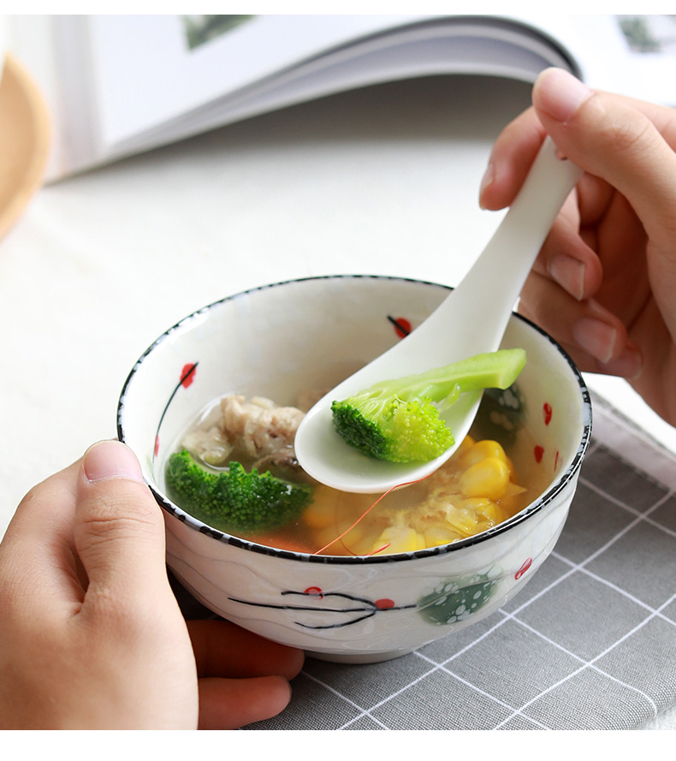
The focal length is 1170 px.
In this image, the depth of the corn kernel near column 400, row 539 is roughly 26 centimeters.
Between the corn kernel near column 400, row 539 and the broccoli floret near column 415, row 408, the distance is 3 centimeters.
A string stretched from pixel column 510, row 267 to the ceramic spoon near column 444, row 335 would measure 3 centimeters.
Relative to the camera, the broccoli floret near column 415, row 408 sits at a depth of 28 centimeters.
